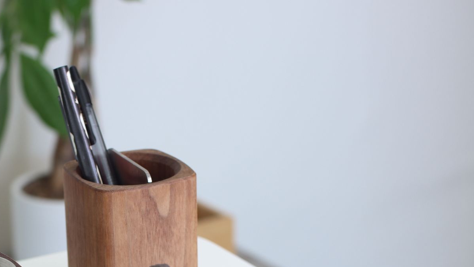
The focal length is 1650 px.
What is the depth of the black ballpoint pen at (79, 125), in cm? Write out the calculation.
Opposite edges: (58, 67), (92, 182)
Actual size parallel to the image plane: about 7.8 cm
Apparent size = sqrt((92 - 58)^2 + (182 - 67)^2) = 120 px
Distance from the camera = focal length * actual size / apparent size = 1650 * 7.8 / 120 = 107.2 cm
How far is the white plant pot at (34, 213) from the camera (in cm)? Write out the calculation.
Opposite edges: (35, 172), (39, 256)
Actual size parallel to the image plane: about 8.9 cm
Apparent size = sqrt((39 - 35)^2 + (256 - 172)^2) = 84 px
Distance from the camera = focal length * actual size / apparent size = 1650 * 8.9 / 84 = 174.8 cm
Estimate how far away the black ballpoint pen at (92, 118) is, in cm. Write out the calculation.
Opposite edges: (73, 66), (110, 184)
Actual size parallel to the image plane: about 8.1 cm
Apparent size = sqrt((110 - 73)^2 + (184 - 66)^2) = 124 px
Distance from the camera = focal length * actual size / apparent size = 1650 * 8.1 / 124 = 107.8 cm
